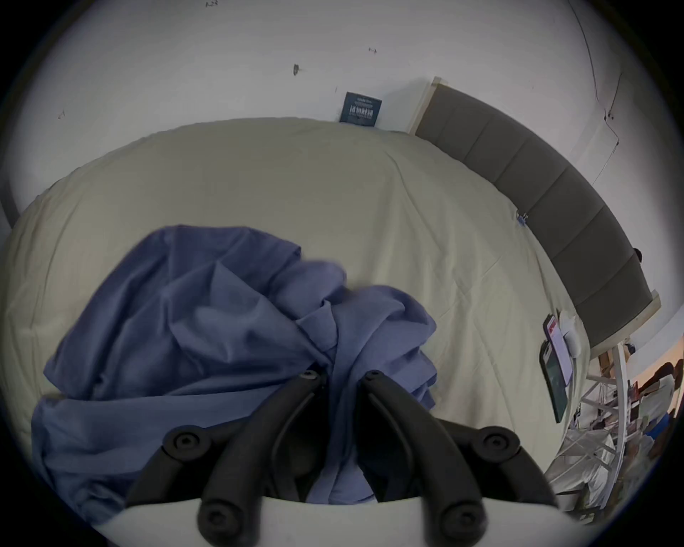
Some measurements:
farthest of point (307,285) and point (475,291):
Point (475,291).
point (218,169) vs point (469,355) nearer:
Point (469,355).
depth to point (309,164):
12.9 in.
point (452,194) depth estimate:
15.9 in.
